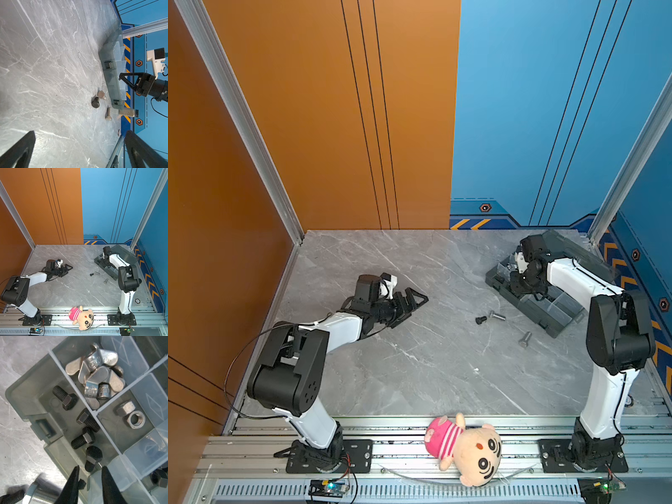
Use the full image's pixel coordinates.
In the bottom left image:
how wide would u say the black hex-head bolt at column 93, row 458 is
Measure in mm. 20 mm
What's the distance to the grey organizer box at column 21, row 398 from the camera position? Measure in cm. 11.4 cm
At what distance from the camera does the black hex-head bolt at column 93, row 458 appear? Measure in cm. 12.3 cm
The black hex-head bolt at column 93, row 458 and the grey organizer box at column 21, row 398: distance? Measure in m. 0.113 m
